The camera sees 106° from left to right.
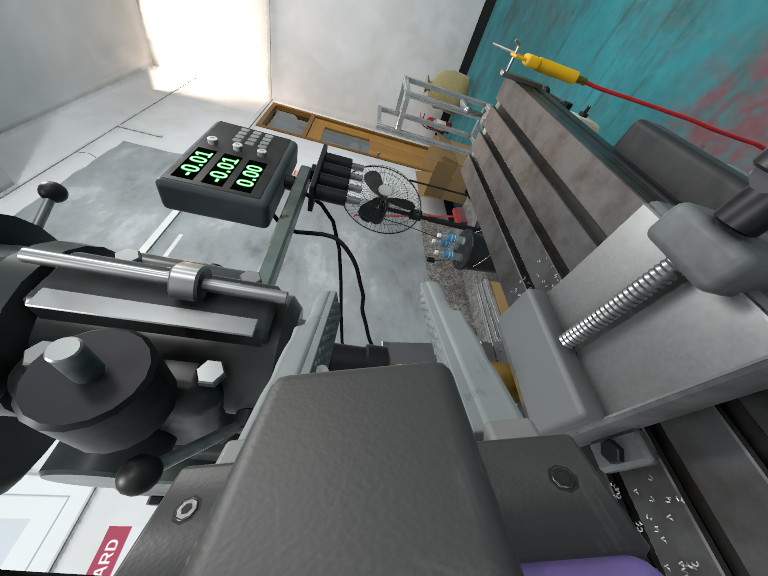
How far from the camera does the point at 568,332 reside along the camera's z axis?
0.301 metres

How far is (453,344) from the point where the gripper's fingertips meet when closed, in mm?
70

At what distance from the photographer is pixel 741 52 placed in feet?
3.676

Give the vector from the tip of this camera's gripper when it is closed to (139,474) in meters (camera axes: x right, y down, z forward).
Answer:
(-0.153, 0.112, 0.015)

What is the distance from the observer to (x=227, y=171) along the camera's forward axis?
0.521 metres

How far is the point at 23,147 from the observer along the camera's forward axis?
2.416 meters

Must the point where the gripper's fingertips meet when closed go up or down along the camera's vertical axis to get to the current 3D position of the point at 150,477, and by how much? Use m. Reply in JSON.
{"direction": "down", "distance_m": 0.116}

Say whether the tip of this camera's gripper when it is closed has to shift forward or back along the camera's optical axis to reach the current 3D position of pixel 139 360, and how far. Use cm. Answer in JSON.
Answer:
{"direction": "forward", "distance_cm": 2.1}

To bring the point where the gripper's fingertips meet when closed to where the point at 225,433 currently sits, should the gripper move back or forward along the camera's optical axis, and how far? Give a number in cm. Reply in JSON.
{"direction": "forward", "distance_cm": 8.2}

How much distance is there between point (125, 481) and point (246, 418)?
0.096 m

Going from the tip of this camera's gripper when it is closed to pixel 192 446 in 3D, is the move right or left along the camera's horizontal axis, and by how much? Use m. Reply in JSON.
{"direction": "left", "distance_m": 0.146}

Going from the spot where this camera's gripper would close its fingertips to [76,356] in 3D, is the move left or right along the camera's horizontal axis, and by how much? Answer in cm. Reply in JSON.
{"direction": "left", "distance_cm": 16.6}

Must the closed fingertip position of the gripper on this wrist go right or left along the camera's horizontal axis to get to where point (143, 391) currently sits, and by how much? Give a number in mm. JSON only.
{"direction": "left", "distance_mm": 150}

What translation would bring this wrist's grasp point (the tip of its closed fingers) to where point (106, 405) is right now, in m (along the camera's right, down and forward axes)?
(-0.161, 0.063, 0.002)

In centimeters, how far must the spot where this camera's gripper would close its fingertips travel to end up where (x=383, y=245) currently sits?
269.4

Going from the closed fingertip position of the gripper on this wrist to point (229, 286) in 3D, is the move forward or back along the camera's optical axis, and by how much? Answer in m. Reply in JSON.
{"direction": "forward", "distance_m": 0.081}

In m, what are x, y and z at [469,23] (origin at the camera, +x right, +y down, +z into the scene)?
(1.101, -3.407, 3.708)

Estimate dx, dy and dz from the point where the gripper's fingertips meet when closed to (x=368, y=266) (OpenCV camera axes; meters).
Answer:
(-0.137, -0.200, 2.414)
